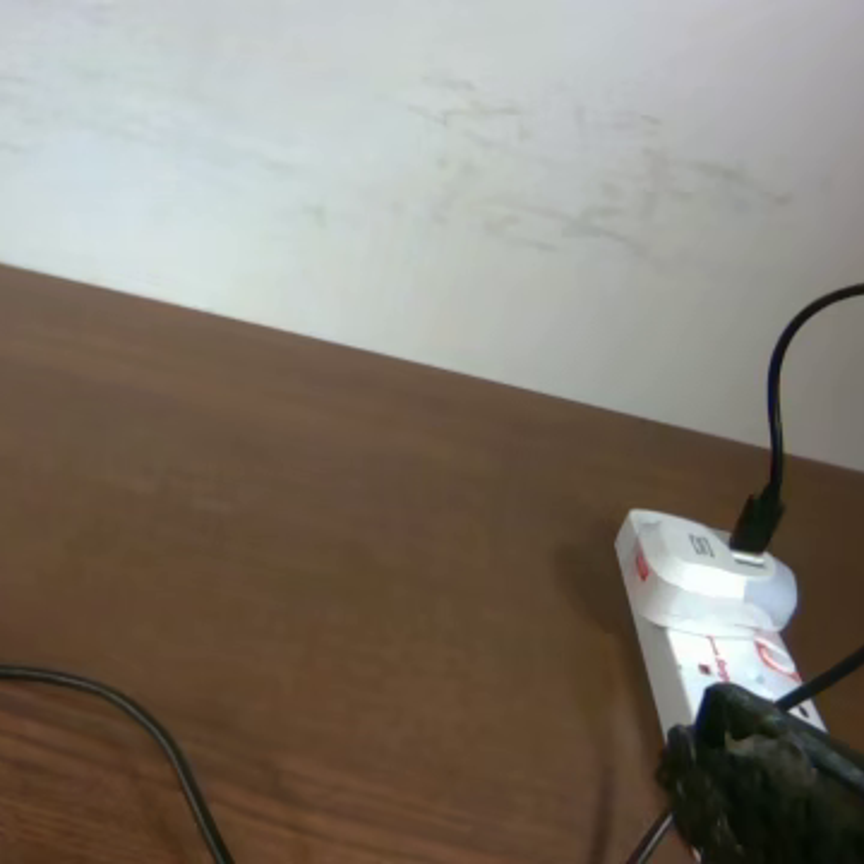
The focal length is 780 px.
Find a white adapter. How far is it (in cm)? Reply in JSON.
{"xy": [711, 598], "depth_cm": 35.2}
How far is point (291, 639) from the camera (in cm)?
33.9
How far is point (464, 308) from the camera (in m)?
0.60
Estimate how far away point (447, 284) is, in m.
0.60
